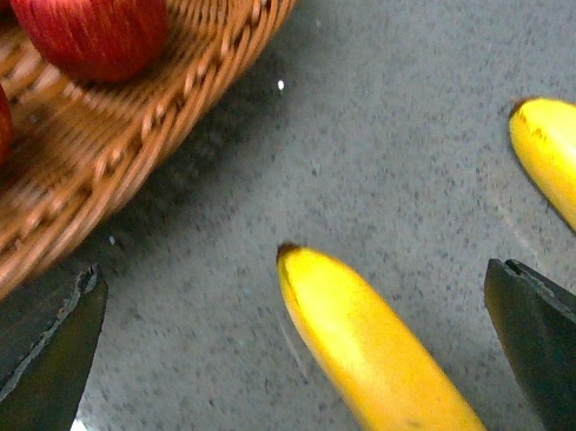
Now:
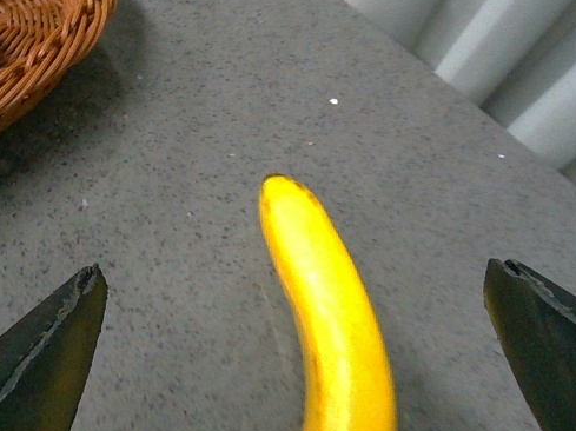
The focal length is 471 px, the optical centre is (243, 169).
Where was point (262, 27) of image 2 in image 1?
out of view
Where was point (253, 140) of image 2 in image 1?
[467, 69]
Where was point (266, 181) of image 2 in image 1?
[525, 107]
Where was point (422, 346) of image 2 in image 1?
out of view
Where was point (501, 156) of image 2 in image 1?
out of view
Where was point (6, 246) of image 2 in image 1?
[252, 225]
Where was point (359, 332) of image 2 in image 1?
out of view
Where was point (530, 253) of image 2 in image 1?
out of view
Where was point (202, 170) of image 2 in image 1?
[425, 110]
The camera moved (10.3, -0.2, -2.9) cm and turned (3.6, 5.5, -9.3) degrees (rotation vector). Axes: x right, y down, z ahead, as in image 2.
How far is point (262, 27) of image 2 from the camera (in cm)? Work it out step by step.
In image 1: out of view, so can't triangulate
Depth by eye ~ 38.1 cm
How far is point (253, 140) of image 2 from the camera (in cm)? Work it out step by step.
In image 1: (467, 69)
Lens distortion: small
Without the rotation = (467, 69) rotated by (-3.6, -5.5, 9.3) degrees = (422, 135)
Disparity in x = 422 - 253 = 169 px
Pixels from centre = 422 - 243 = 179 px
Depth = (focal length * move right - pixels from centre * move ahead) / disparity = (471 * 10.3 - 179 * (-2.9)) / 169 = (4851.3 - (-519.1)) / 169 = 5370.4 / 169 = 31.8 cm
